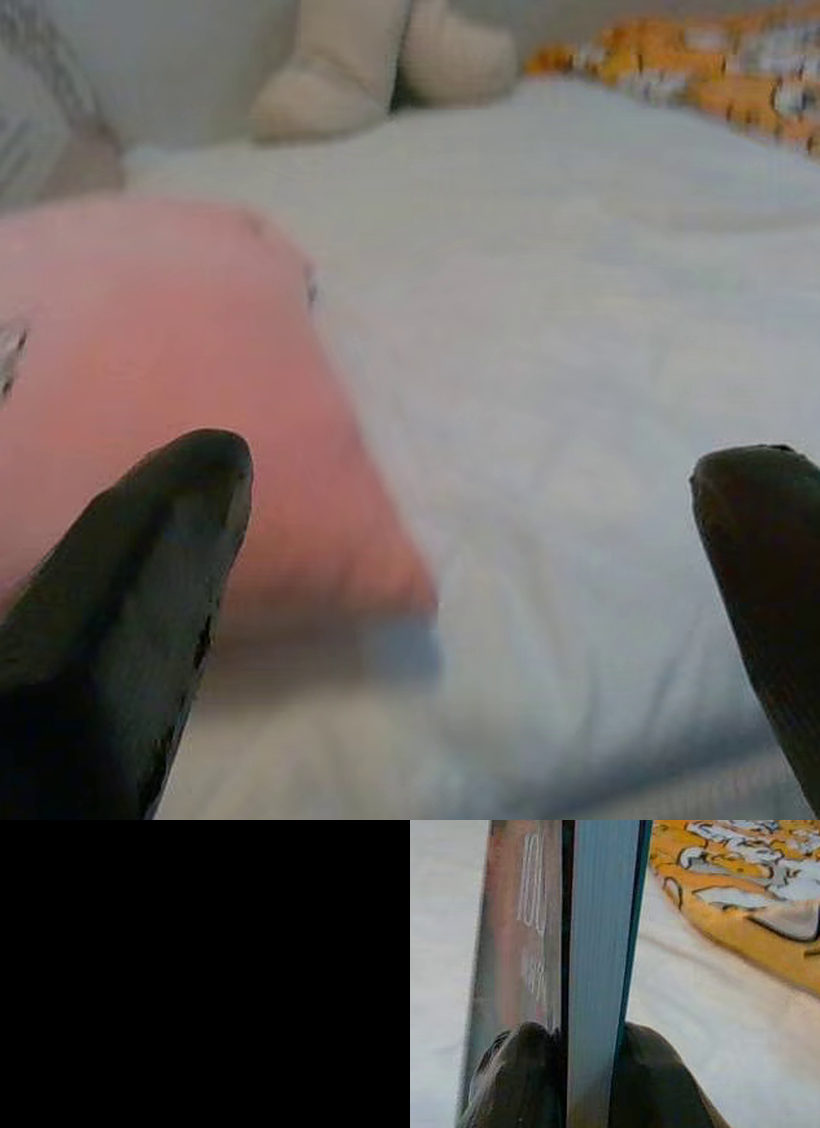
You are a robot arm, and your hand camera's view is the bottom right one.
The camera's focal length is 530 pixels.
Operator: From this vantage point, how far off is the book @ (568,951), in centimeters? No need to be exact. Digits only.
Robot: 7
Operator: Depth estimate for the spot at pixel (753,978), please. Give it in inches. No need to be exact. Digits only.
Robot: 23
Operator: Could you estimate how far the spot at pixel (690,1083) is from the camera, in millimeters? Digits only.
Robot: 76
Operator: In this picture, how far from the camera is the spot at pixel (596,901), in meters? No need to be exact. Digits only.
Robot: 0.07
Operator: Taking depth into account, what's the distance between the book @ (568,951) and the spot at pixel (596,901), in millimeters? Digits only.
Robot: 8
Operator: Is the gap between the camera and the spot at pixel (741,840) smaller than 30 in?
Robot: no
